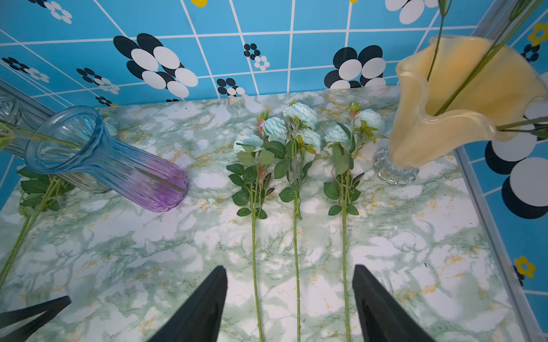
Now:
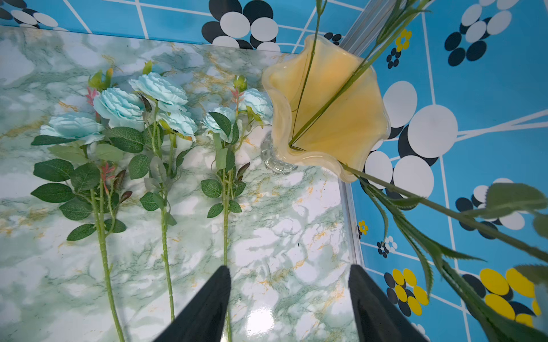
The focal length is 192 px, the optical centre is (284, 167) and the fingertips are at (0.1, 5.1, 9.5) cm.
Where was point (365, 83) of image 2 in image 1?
[503, 59]
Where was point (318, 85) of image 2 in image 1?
[443, 77]
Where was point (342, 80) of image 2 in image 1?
[472, 66]
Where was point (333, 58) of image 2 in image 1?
[460, 47]
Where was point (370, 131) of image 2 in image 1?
[522, 96]
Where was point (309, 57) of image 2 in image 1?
[433, 52]
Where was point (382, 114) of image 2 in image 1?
[535, 79]
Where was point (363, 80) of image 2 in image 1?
[500, 57]
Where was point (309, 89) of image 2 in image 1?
[433, 83]
